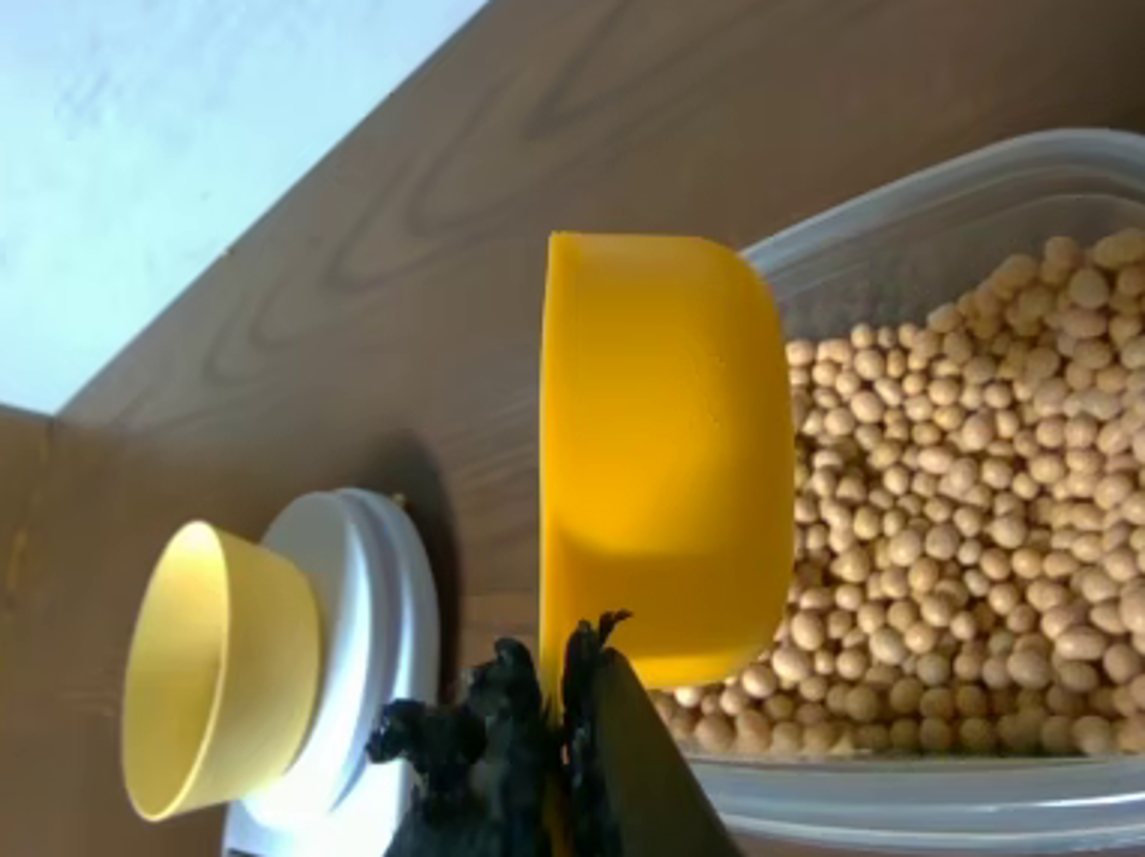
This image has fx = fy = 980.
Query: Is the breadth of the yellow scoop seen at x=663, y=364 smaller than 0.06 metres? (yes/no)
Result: yes
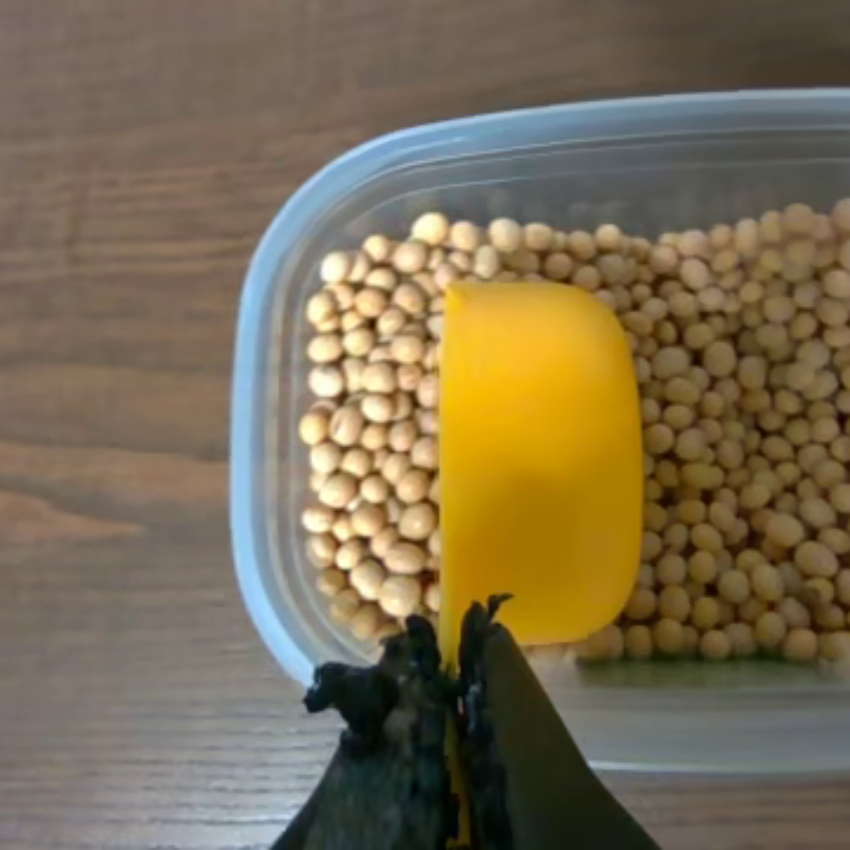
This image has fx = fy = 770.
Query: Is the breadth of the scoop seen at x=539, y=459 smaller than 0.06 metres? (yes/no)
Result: yes
